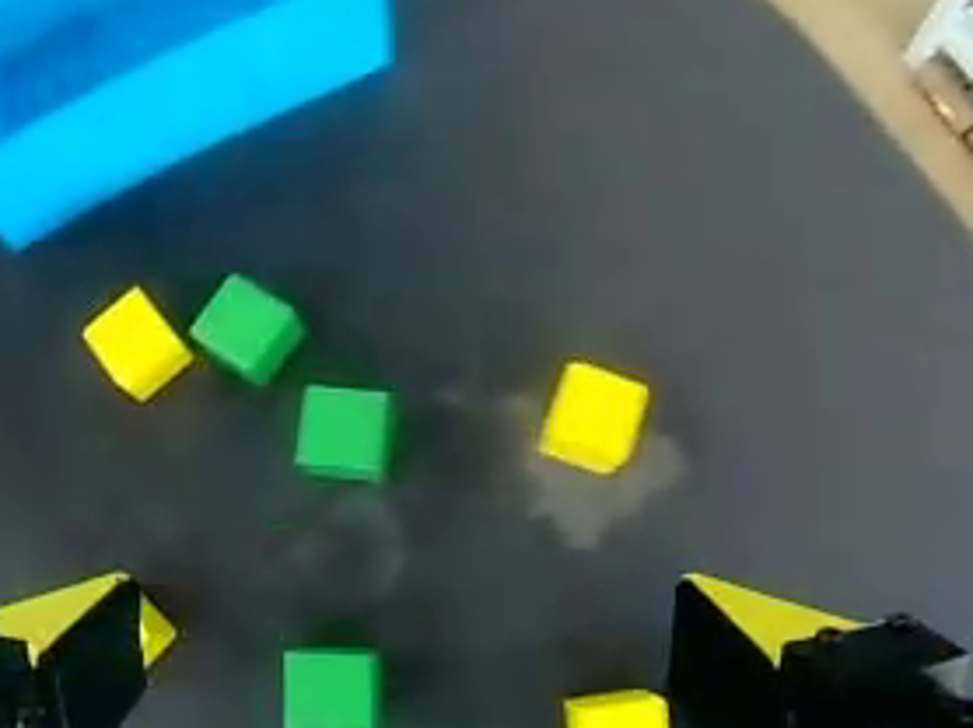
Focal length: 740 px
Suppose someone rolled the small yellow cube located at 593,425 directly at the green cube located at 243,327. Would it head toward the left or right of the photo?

left

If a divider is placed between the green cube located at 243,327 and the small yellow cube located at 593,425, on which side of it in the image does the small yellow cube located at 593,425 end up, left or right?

right

